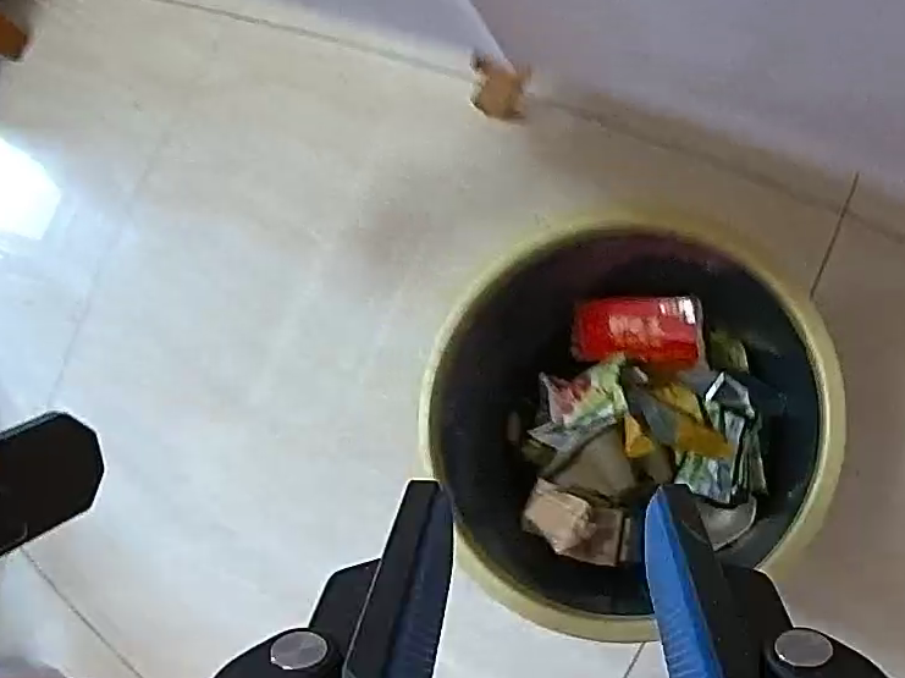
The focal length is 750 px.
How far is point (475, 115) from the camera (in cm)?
75.5
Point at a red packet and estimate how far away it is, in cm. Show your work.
Pixel: (636, 328)
Endpoints: (572, 334), (704, 334)
Apparent span = 704 − 572 = 132 px
Physical span ≈ 9.3 cm
Depth = focal length × physical span / apparent span = 750 × 9.3 / 132 = 52.8 cm
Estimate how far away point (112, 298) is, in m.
0.86
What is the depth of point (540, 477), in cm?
53.0
